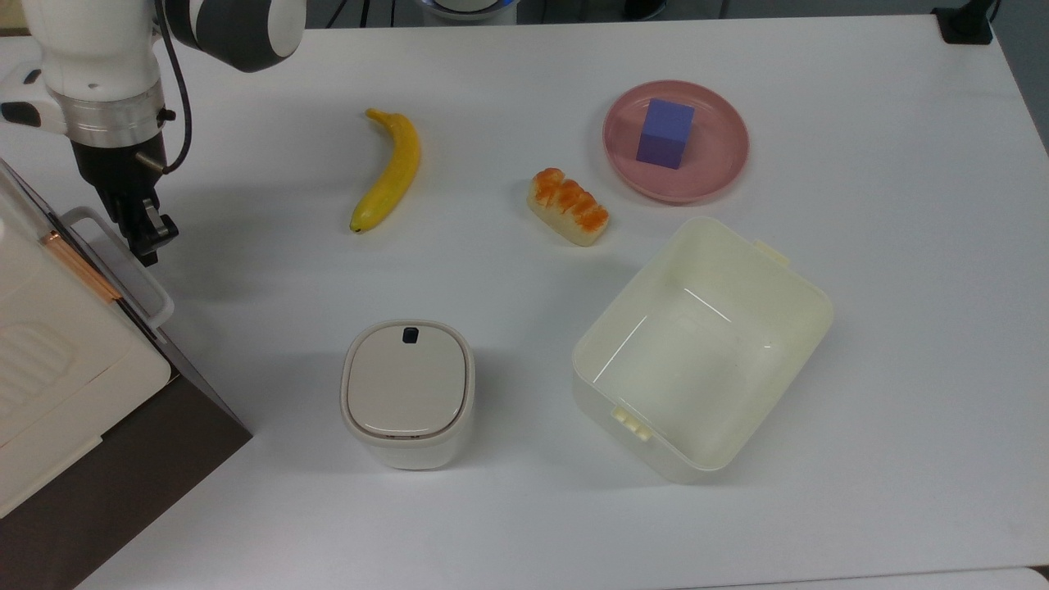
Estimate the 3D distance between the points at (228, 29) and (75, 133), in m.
0.157
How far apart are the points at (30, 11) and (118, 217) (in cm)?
22.4
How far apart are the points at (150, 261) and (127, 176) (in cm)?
14.0
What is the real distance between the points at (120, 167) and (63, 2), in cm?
15.7
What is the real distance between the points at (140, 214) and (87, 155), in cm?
7.1
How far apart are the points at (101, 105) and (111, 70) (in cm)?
3.1
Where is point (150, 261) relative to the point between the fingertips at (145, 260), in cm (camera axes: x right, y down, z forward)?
1.1, 0.2, -1.2
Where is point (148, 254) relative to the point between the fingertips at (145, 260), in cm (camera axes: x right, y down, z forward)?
1.4, -0.5, -2.1
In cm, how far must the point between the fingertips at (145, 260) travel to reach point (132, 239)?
5.1
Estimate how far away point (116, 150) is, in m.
0.633
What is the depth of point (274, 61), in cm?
62.8
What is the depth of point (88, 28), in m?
0.537
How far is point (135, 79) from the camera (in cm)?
59.0
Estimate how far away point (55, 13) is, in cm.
52.6
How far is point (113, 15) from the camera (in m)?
0.541
